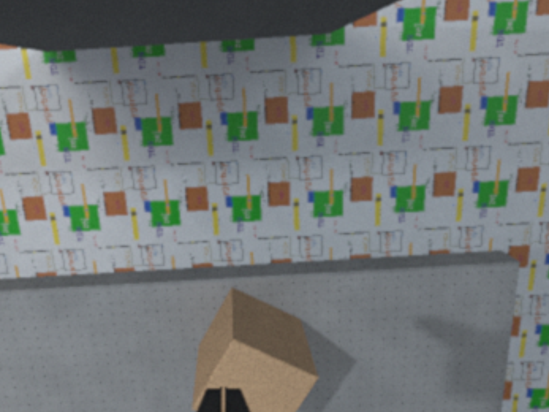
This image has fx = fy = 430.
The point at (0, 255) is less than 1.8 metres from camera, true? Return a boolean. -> true
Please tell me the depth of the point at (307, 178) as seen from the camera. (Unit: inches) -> I'd estimate 44 inches.
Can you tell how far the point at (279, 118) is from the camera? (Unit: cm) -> Close to 108 centimetres.
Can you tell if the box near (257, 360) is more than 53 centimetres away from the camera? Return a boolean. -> false
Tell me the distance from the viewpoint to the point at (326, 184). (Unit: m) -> About 1.14 metres from the camera.
